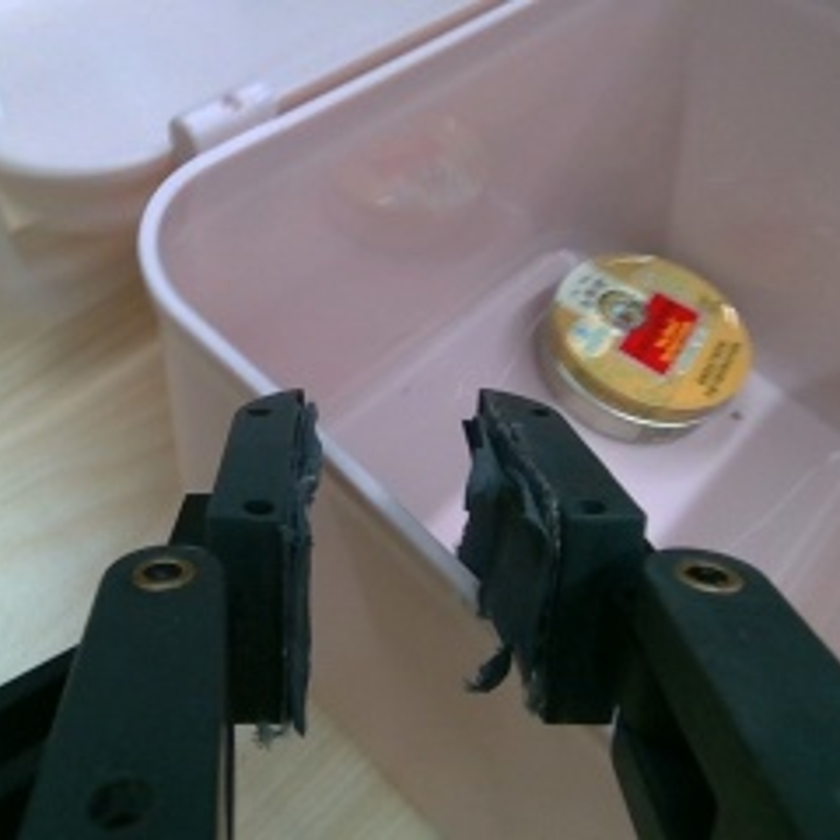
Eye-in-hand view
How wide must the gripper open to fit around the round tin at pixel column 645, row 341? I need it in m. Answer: 0.072 m, roughly.
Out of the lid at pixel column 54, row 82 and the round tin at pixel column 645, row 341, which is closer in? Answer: Pretty sure it's the lid.
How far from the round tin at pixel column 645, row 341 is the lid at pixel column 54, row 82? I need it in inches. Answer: It comes to 8.0 in.
